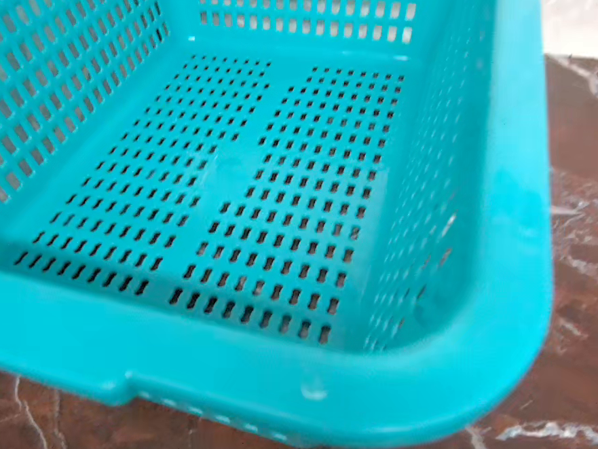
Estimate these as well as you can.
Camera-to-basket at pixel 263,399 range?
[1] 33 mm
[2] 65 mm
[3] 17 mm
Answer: 2
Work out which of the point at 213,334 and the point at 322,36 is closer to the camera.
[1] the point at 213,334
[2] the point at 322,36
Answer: 1
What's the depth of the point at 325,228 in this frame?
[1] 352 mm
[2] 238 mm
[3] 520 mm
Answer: 2
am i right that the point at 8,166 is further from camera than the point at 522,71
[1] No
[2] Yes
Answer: 2
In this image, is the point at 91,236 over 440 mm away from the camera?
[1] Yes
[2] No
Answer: 2
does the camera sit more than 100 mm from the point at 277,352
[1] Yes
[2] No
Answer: 2
